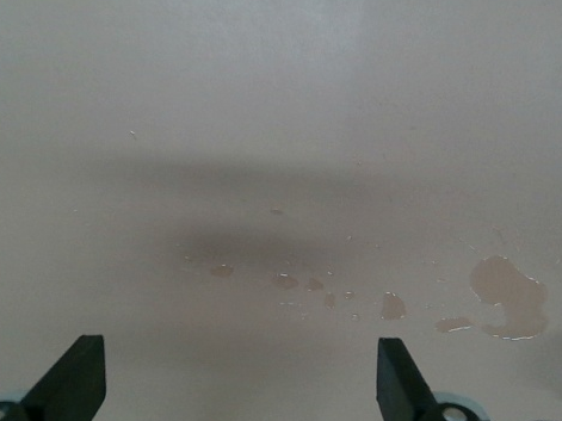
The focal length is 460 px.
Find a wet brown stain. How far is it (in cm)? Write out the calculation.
Position in the image: (498, 282)
Edge pixels: (480, 298), (546, 296)
Apparent span = √((546 - 480)² + (298 - 296)²) = 66 px
True span ≈ 8.1 cm
Distance from the camera = focal length × true span / apparent span = 460 × 8.1 / 66 = 56.5 cm
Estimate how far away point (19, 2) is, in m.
0.479
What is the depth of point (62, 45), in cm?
48.8
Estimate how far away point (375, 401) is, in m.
0.583
